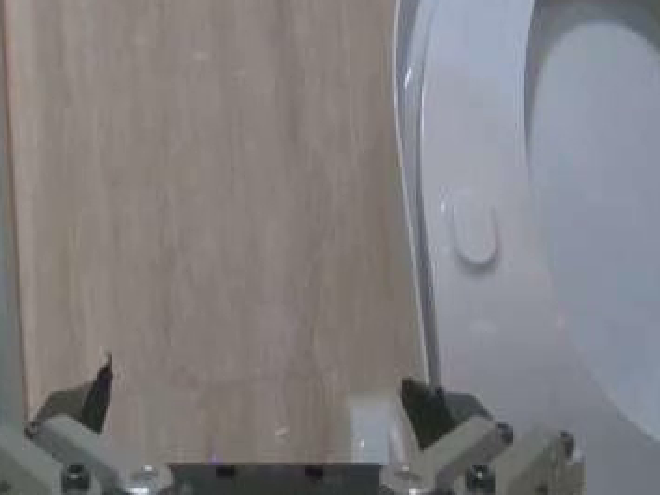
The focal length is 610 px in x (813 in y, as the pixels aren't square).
Q: Estimate the camera's range to the point at 25,114. Measure in meters. Round it. Just the number.
A: 0.67
Q: Pick the nearer of the point at 616,466 and the point at 343,66.
A: point at 616,466
Q: Which is farther away in this picture, the point at 527,309 or the point at 218,283?
A: point at 218,283
Q: camera to the point at 47,21 distance pls
Measure in meters. Round it. Just the number.
A: 0.68
Q: Estimate how far from the lens the point at 320,185 is. Measure in meters. Round it. Just the number.
A: 0.74
Q: In three-dimensional space, how far apart are the point at 218,283 and the point at 47,21 in meters? Round it. Just the number.
A: 0.32
Q: Distance from the point at 616,466 to the point at 320,185 in meters? Round it. Just the number.
A: 0.39
